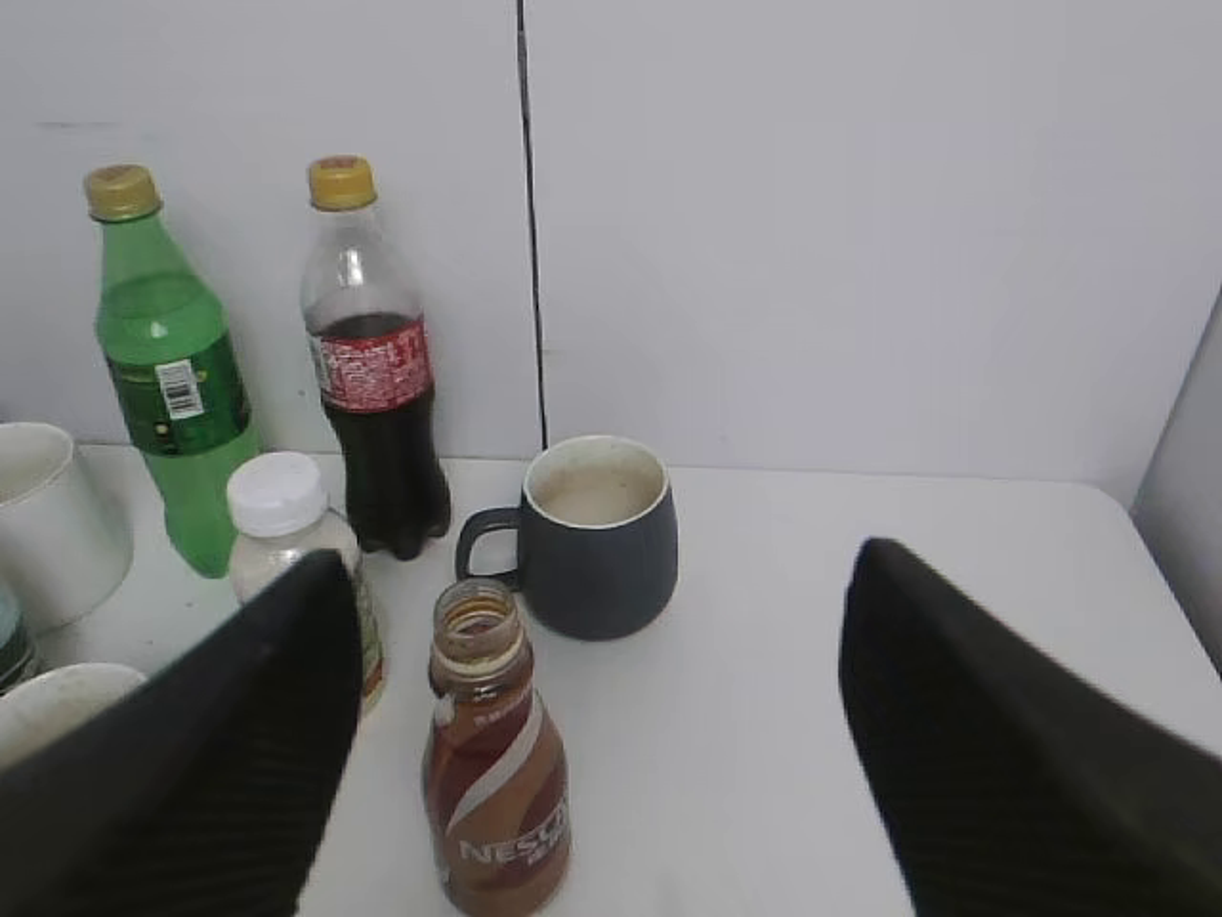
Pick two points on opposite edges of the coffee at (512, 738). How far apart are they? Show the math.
Real size ≈ 5.0 cm
Endpoints: (428, 738), (562, 738)
Apparent size = 562 − 428 = 134 px
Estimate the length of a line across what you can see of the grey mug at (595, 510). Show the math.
Real size ≈ 10.9 cm
Endpoints: (535, 620), (634, 441)
Apparent size = √((634 − 535)² + (620 − 441)²) = 205 px
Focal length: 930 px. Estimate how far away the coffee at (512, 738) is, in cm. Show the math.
Distance = focal length × real size ÷ apparent size = 930 × 5.0 ÷ 134 = 34.7 cm
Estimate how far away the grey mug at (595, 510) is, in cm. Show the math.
Distance = focal length × real size ÷ apparent size = 930 × 10.9 ÷ 205 = 49.4 cm
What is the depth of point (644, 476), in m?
0.503
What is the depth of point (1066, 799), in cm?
6.7
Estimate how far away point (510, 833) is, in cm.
34.4
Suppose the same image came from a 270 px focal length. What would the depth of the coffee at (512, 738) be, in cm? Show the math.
Distance = focal length × real size ÷ apparent size = 270 × 5.0 ÷ 134 = 10.1 cm
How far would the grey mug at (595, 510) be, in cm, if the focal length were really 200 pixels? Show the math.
Distance = focal length × real size ÷ apparent size = 200 × 10.9 ÷ 205 = 10.6 cm
